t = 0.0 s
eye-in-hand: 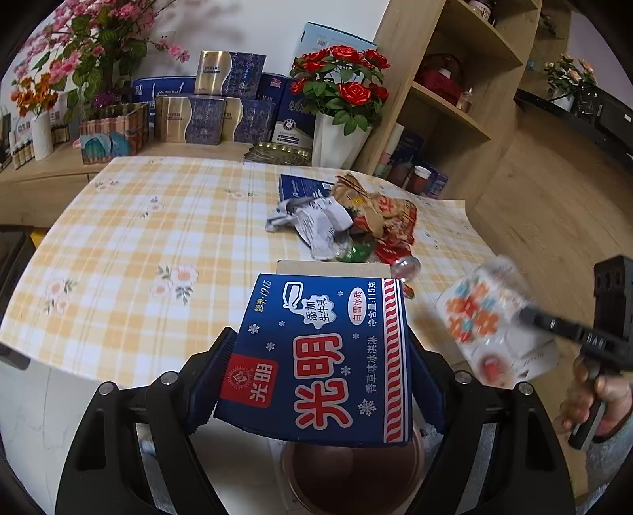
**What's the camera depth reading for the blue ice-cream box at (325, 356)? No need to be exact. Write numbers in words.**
Four inches.

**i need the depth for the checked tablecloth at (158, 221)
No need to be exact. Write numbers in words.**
Thirteen inches.

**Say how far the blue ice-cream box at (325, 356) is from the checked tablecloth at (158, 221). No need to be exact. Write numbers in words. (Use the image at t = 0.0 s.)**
Fifteen inches.

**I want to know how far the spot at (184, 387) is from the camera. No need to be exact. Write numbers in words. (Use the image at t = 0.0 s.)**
Three inches.

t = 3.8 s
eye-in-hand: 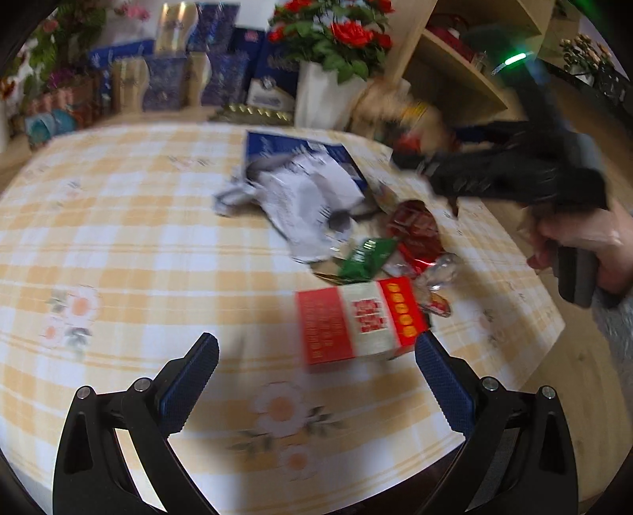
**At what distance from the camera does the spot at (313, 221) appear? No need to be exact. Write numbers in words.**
Eight inches.

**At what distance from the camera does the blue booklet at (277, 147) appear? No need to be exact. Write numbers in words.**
Eleven inches.

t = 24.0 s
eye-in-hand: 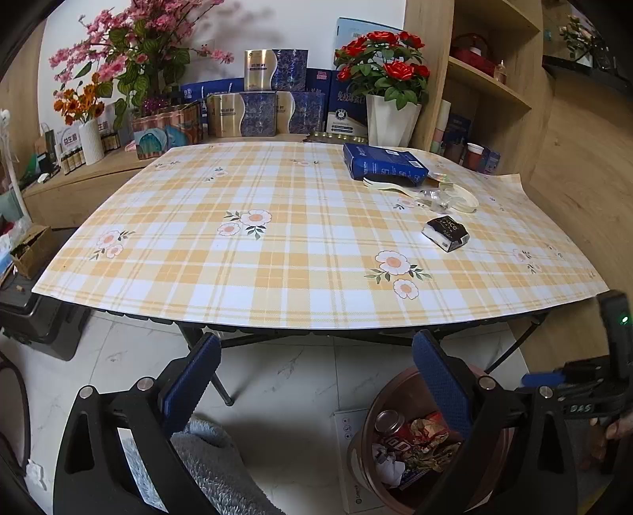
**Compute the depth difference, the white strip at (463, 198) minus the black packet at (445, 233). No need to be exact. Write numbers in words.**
Five inches.

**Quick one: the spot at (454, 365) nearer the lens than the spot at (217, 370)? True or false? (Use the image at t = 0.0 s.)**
False.

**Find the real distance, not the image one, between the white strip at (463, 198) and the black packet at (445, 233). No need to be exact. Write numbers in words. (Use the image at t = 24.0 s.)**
Eight inches.

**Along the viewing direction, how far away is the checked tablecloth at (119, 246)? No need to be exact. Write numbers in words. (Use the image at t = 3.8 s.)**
Seven inches.

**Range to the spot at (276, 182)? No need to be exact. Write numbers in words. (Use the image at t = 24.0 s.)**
Fifteen inches.

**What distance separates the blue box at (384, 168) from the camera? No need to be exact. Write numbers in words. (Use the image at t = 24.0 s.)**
Fifteen inches.

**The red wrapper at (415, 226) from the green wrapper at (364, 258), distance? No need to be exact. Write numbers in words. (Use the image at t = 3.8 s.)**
Four inches.

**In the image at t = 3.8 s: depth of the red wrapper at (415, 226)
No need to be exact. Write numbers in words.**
Ten inches.

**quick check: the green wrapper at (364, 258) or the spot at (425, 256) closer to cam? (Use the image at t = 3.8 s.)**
The green wrapper at (364, 258).

